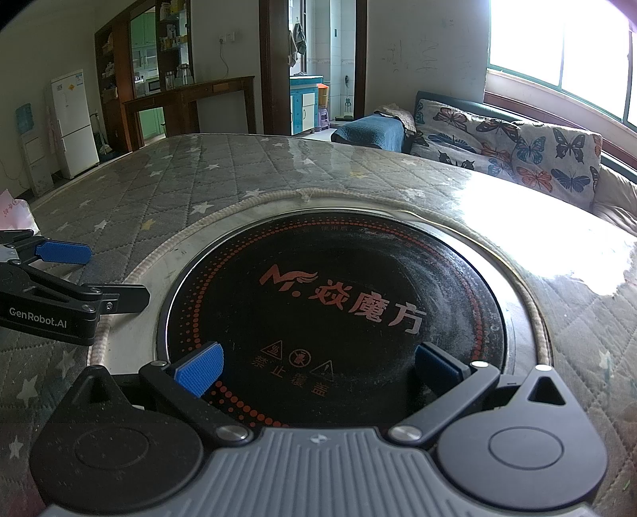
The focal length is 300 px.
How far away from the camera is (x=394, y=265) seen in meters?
0.21

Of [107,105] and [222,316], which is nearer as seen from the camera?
[222,316]

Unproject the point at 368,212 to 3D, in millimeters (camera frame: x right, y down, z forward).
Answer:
(44, -63, 277)

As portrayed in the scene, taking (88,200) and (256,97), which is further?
(256,97)

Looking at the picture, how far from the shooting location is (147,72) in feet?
10.07

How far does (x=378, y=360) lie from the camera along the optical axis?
5.97 inches

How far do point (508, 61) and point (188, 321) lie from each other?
268.0 centimetres

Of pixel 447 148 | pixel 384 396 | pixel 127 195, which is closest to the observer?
pixel 384 396

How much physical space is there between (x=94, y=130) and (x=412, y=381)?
15.136 feet

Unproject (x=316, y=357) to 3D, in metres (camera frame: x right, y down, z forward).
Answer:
(-0.003, 0.042, 0.155)

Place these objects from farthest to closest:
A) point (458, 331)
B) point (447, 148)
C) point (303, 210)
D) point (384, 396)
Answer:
point (447, 148)
point (303, 210)
point (458, 331)
point (384, 396)

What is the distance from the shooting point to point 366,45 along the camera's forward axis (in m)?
1.46

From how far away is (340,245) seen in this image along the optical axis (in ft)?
0.77

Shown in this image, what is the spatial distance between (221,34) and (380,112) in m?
1.67

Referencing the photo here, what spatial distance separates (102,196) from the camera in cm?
34.3

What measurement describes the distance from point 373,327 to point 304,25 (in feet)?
13.61

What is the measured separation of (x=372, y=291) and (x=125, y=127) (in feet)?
13.60

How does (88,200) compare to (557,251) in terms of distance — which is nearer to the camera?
(557,251)

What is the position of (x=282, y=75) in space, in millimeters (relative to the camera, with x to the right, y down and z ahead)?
(-326, -1642, 1972)

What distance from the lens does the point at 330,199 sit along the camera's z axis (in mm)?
298

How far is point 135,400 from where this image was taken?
0.258 ft

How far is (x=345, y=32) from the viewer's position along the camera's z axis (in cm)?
301.4

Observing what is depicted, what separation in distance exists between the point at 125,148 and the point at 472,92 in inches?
156.44
